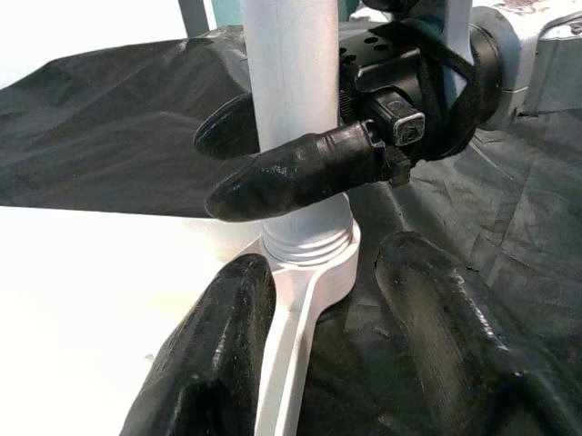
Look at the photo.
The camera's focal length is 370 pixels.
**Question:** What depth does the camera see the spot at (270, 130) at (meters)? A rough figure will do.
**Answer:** I'd say 0.15 meters.

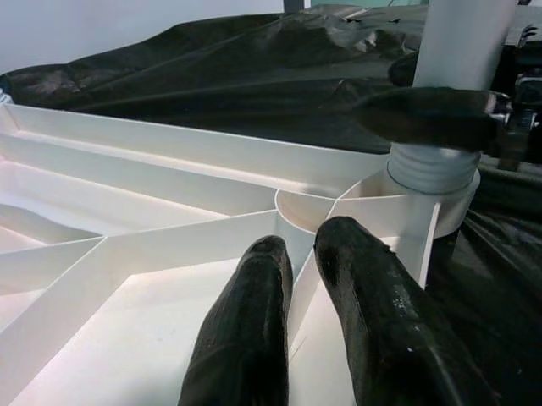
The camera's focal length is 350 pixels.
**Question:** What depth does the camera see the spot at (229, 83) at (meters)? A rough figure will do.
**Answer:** I'd say 0.41 meters.

